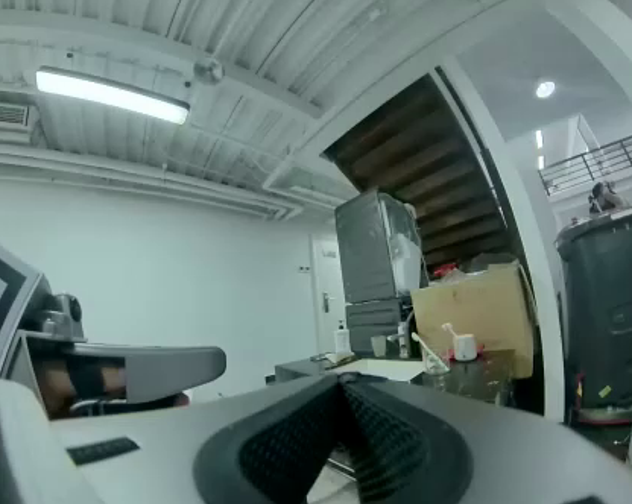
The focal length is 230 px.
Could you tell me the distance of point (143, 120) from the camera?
1.738 meters

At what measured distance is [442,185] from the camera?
206.2 cm

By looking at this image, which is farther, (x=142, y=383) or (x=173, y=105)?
(x=173, y=105)

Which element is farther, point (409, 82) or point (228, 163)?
point (228, 163)

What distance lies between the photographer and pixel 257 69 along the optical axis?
150.7 cm

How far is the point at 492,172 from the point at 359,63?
1715 mm

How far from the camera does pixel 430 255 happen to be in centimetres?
284.1

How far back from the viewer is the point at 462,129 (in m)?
1.637

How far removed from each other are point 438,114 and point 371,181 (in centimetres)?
98.7

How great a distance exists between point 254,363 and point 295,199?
2.171m

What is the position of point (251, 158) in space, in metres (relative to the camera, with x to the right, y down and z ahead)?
(-0.754, -1.076, 2.543)

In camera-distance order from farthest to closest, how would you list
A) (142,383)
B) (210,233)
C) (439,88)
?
1. (210,233)
2. (439,88)
3. (142,383)

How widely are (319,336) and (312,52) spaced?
321.1 centimetres

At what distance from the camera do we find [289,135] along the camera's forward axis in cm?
223.7

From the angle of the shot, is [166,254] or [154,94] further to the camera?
[166,254]

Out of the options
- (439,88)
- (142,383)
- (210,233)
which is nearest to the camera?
(142,383)

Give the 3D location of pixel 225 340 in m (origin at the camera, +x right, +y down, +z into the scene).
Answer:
(-1.047, 1.004, 2.460)

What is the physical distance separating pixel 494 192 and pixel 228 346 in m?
3.346

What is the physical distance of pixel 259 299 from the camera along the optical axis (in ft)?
9.351

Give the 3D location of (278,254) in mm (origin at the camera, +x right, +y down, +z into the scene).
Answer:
(-522, 31, 3207)

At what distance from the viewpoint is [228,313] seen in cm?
258.0

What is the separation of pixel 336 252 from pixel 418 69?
9.471ft

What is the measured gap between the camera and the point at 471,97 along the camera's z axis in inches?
41.22
